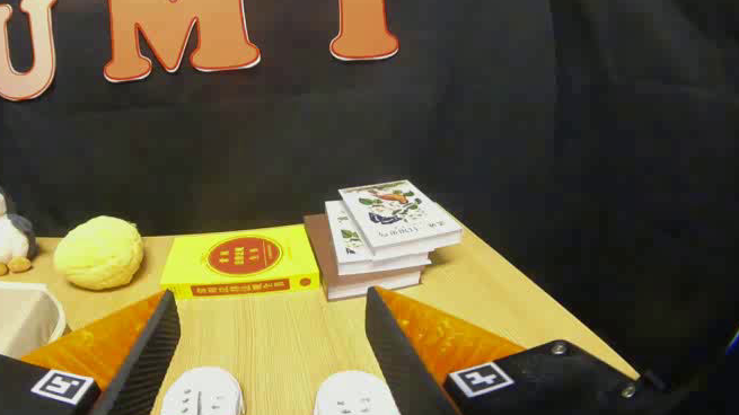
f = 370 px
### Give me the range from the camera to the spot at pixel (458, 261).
Its depth is about 0.717 metres.

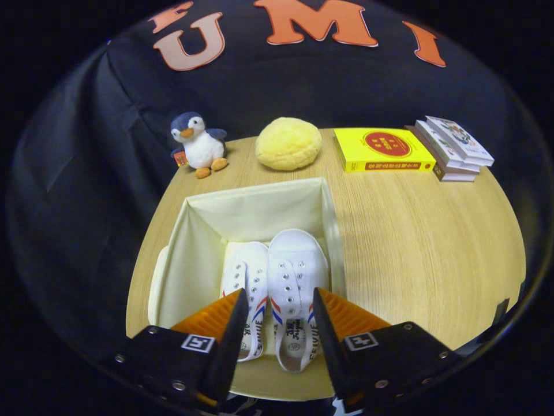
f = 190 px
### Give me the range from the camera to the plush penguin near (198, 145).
Its depth is about 0.487 metres.

